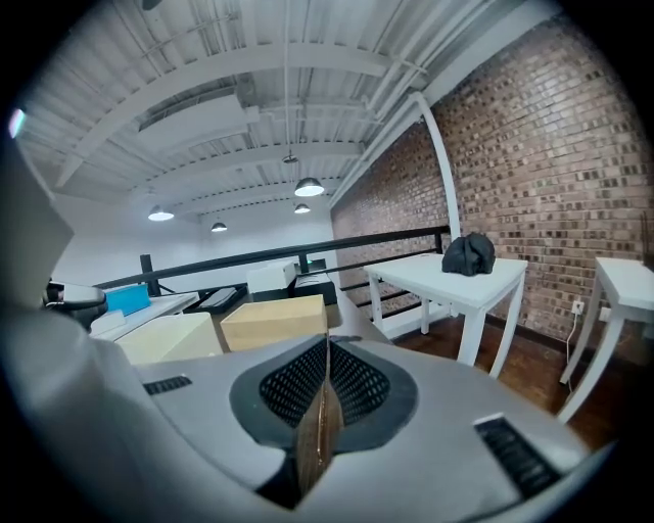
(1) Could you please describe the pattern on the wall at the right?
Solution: The wall has a brick pattern, with rows of rectangular bricks in mixed brown, reddish and paler tones.
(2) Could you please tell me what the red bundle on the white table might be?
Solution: The bundle on the white table is actually black or dark grey rather than red, and it looks like a crumpled bag or piece of fabric.
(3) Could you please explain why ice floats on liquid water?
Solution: Ice floats because water expands as it freezes, which makes ice less dense than liquid water.
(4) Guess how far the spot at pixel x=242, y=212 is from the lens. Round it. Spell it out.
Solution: five hundred twenty-seven centimetres
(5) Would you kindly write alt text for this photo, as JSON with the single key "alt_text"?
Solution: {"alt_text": "Wide-angle view from a gripper in a room with white tables, boxes, hanging lamps and a high white ceiling."}
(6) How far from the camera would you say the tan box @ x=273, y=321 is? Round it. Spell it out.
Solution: thirty centimetres
